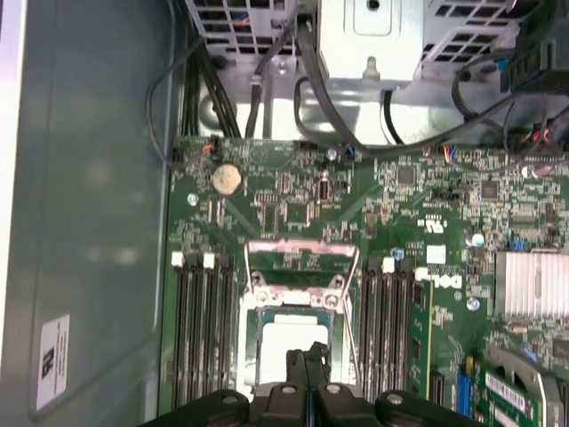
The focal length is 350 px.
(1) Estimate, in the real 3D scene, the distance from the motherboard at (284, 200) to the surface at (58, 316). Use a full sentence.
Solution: A string stretched from the motherboard at (284, 200) to the surface at (58, 316) would measure 15.0 cm.
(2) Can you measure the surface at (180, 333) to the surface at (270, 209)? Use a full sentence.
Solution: The direct distance between the surface at (180, 333) and the surface at (270, 209) works out to 10.3 cm.
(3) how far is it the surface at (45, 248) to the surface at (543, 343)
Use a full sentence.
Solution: Between the surface at (45, 248) and the surface at (543, 343), the distance is 29.6 cm.
